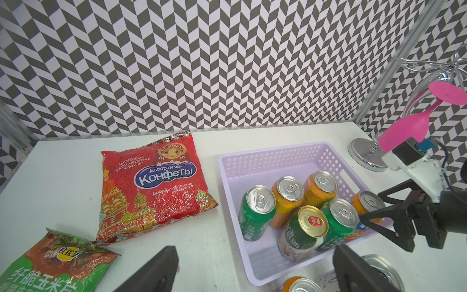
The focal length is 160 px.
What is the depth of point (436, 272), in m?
0.380
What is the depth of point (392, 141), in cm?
46.1
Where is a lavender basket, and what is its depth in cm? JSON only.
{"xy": [248, 168], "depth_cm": 46.4}
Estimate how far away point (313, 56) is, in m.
0.543
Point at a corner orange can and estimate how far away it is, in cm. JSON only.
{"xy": [320, 187], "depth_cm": 34.5}
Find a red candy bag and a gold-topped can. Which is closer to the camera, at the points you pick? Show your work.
Red candy bag: at (154, 187), depth ≈ 34.3 cm
Gold-topped can: at (305, 228), depth ≈ 28.2 cm
Comparison: 28.2 < 34.3
Answer: gold-topped can
